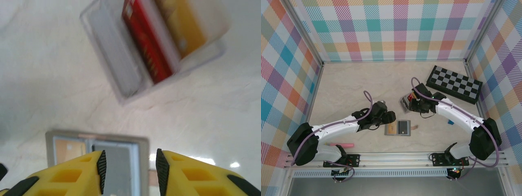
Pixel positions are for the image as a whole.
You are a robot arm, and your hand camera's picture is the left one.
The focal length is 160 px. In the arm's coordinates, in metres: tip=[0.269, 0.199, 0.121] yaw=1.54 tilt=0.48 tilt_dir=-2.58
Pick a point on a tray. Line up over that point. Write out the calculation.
Tray: pixel (116, 57)
Spot straight below the gripper: (155, 120)
Error right in the image: about -0.028 m
Error up in the image: about 0.069 m
Image right, in the arm's axes = (cos(yaw), sin(yaw)) = (cos(1.54), sin(1.54)) = (0.031, 1.000)
Image up, in the arm's axes = (-sin(yaw), cos(yaw)) = (-1.000, 0.031)
Move = error right * image right + error up * image up = -0.028 * (0.031, 1.000) + 0.069 * (-1.000, 0.031) = (-0.070, -0.026) m
New position = tip + move = (0.269, 0.199) + (-0.070, -0.026) = (0.199, 0.173) m
Distance to move = sqrt((-0.070)^2 + (-0.026)^2) = 0.075 m
Lined up before moving (within 0.02 m)? 0.075 >= 0.02, so no
